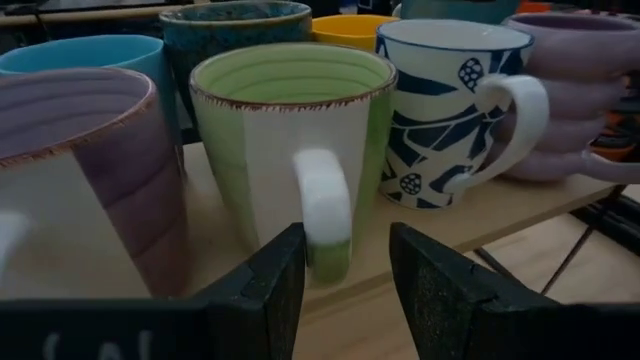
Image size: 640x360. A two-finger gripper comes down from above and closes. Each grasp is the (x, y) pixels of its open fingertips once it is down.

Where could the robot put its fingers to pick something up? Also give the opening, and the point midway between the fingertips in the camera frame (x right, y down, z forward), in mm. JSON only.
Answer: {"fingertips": [[556, 249], [585, 265]], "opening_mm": 27, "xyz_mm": [257, 77, 330]}

